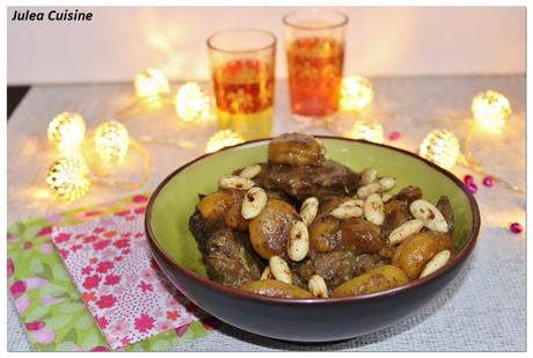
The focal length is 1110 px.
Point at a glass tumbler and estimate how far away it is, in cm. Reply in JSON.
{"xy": [314, 60], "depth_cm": 108.2}
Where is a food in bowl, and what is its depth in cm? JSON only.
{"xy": [319, 226], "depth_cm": 78.2}
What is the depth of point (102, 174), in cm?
100.3
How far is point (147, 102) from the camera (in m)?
1.150
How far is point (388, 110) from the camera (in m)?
1.134
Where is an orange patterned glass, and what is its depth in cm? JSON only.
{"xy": [243, 80], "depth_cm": 102.5}
